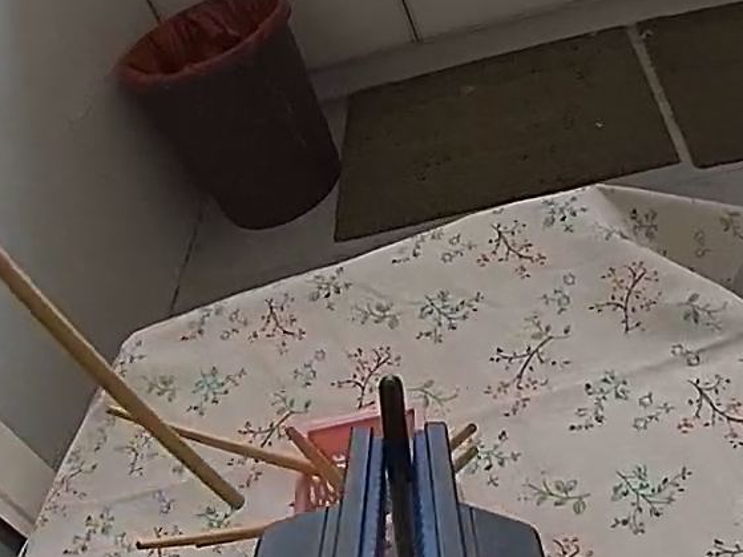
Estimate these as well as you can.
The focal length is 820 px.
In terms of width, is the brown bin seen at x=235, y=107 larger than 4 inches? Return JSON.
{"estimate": true}
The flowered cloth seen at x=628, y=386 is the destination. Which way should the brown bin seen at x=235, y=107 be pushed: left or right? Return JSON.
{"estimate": "right"}
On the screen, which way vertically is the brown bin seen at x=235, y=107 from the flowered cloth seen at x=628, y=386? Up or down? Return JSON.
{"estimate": "up"}
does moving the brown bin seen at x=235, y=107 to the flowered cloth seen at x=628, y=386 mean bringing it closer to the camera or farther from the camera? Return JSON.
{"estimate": "closer"}
